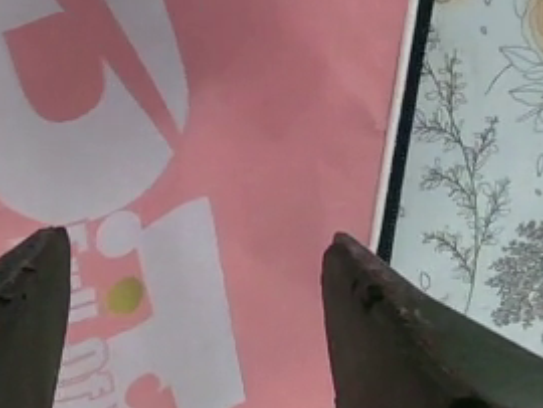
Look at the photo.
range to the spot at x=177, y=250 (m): 0.214
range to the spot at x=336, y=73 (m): 0.220
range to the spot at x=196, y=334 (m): 0.231
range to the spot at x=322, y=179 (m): 0.233
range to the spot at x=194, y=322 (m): 0.229
